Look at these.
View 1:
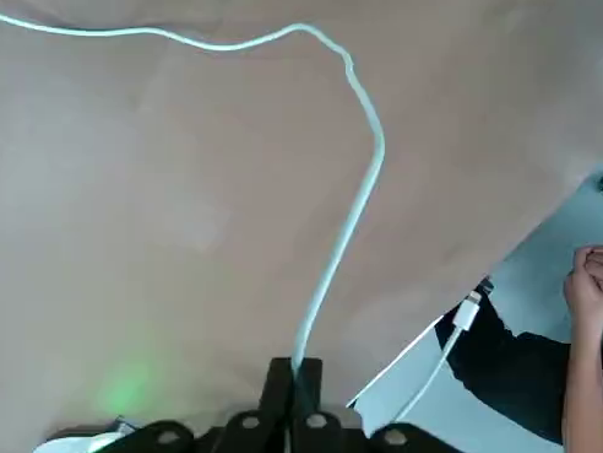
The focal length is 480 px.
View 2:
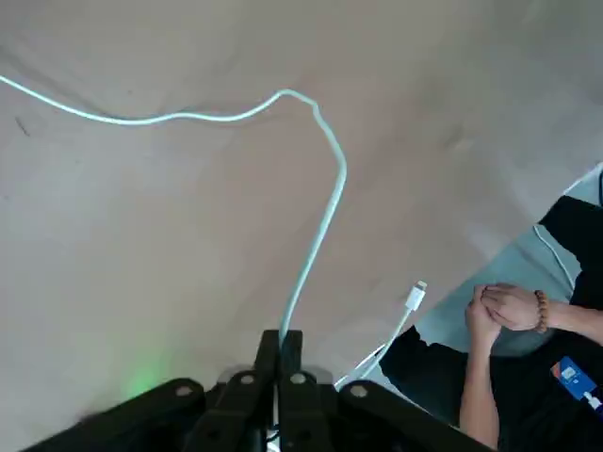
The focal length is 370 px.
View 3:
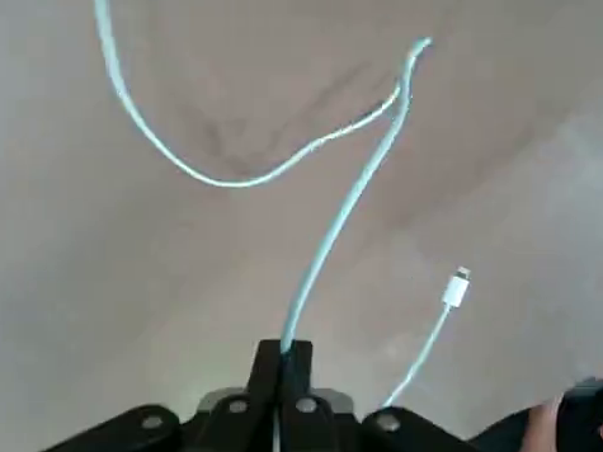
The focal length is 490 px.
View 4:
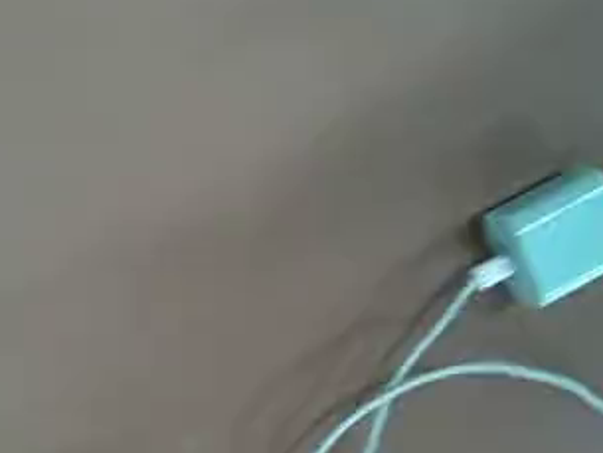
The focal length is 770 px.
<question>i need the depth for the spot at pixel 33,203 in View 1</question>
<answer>17.4 in.</answer>
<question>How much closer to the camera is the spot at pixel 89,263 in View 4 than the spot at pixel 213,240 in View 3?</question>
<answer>5.0 in.</answer>
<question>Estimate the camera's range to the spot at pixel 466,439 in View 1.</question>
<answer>60.5 in.</answer>
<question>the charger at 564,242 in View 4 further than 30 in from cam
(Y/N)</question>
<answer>N.</answer>
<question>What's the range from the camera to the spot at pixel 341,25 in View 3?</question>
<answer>13.3 in.</answer>
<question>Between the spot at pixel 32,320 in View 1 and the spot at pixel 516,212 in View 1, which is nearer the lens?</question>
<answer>The spot at pixel 516,212 in View 1.</answer>
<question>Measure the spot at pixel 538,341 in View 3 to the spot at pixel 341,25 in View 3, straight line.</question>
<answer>16.1 in.</answer>
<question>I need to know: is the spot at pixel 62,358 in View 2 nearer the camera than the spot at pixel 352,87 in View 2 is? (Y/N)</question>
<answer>N.</answer>
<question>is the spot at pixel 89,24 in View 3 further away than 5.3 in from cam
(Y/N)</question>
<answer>Y.</answer>
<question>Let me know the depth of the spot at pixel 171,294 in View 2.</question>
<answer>18.5 in.</answer>
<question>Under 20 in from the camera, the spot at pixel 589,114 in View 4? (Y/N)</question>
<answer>Y.</answer>
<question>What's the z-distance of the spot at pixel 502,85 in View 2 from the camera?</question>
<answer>14.9 in.</answer>
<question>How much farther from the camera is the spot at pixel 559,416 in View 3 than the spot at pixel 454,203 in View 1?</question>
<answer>27.1 in.</answer>
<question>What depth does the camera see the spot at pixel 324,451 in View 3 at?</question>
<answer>3.5 in.</answer>
